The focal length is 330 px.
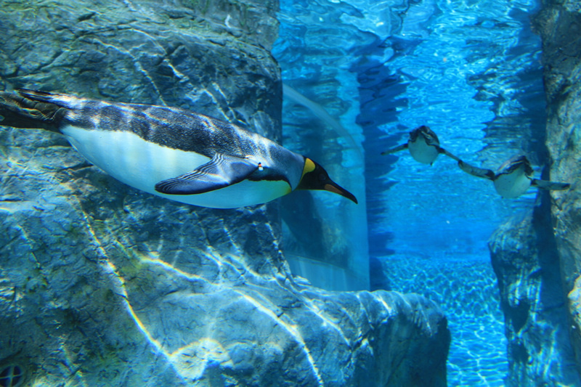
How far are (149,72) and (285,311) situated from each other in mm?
3409

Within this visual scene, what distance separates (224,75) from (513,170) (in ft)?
17.2

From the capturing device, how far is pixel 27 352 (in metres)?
2.96

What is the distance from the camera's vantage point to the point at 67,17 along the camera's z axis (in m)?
4.01

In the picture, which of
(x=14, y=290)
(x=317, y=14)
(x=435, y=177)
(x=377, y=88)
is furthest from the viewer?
(x=435, y=177)

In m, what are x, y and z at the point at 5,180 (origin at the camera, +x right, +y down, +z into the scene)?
(-2.85, -0.13, 3.26)

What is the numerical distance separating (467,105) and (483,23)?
3.59 metres

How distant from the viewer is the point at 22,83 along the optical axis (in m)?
3.61

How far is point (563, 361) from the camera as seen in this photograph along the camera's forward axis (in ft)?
24.4

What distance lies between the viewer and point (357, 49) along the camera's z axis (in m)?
8.66

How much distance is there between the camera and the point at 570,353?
24.2 ft

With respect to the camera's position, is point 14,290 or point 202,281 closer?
point 14,290

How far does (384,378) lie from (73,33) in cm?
650

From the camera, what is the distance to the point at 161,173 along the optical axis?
2010mm

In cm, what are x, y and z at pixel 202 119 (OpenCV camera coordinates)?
(-61, -51, 225)

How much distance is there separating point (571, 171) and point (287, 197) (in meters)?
7.41

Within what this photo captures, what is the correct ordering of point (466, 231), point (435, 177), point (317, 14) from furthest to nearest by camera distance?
point (466, 231) → point (435, 177) → point (317, 14)

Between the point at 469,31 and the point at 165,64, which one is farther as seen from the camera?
the point at 469,31

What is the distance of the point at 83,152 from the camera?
2.21m

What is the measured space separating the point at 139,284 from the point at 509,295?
33.2 ft

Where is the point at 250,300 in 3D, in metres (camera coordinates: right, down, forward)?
(-0.47, 1.25, 3.79)

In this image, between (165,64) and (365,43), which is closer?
(165,64)

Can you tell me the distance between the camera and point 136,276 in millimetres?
3557
